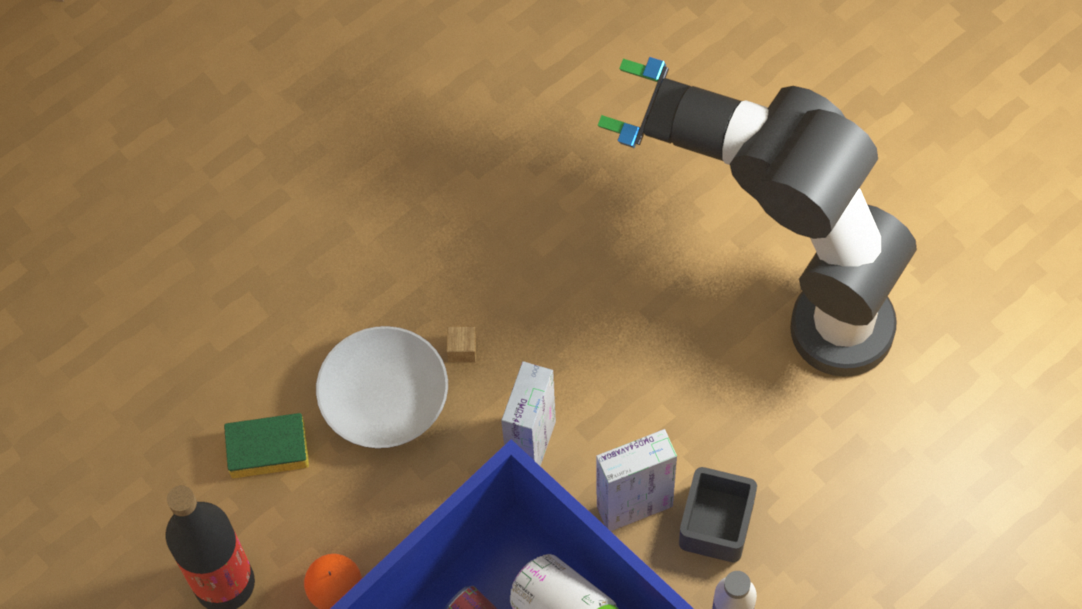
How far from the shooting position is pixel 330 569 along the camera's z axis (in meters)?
2.562

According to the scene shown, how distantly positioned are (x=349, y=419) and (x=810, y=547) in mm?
599

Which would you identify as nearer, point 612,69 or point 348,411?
point 348,411

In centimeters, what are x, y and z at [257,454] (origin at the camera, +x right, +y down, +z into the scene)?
(-35.3, 18.7, 266.3)

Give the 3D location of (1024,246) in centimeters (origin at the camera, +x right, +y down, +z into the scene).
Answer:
(63.2, -7.6, 279.4)

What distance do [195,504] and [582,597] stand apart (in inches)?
17.89

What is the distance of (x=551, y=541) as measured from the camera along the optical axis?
8.644 ft

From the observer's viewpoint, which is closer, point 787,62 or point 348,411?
point 348,411

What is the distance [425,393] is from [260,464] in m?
0.227

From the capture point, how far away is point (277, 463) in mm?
2659

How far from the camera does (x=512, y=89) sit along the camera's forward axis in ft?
9.567

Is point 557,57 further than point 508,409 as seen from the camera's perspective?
Yes

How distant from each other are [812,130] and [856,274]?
195mm

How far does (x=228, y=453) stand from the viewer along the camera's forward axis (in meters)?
2.665

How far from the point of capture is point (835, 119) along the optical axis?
7.962ft

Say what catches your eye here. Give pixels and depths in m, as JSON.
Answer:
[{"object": "bottle", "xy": [208, 551], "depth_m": 2.433}, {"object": "bowl", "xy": [382, 386], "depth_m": 2.728}]

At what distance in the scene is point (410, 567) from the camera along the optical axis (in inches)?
98.75

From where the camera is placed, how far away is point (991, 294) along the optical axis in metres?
2.765
